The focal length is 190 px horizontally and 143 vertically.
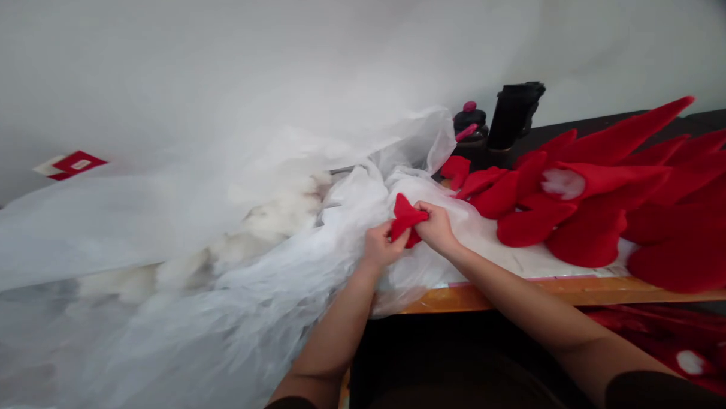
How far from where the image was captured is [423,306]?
1.001 feet

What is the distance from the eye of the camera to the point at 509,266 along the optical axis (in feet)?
1.001

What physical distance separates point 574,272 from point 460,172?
337mm

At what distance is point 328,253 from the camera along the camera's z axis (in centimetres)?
33.1

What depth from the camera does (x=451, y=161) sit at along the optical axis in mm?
487

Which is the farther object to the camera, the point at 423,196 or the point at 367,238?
the point at 423,196

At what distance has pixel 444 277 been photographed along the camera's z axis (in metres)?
0.322

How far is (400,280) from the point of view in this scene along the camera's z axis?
12.97 inches

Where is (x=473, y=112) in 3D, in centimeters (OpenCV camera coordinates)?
(27.9, -30.8, 45.1)

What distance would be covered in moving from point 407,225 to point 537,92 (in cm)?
45.2

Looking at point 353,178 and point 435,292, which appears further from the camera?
point 353,178

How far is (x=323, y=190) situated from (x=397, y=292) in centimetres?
36.9

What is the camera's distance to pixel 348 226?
36.8cm

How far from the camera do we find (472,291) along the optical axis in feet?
1.003

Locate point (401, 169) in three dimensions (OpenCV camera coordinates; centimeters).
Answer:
(9.4, -11.4, 45.1)

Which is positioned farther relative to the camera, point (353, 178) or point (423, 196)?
point (353, 178)

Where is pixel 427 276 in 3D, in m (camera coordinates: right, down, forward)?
(0.116, 0.169, 0.327)

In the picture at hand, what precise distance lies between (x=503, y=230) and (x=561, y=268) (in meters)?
0.112

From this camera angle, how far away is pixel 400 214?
0.312 metres

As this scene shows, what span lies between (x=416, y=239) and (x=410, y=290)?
117 millimetres

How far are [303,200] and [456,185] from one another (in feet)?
1.172
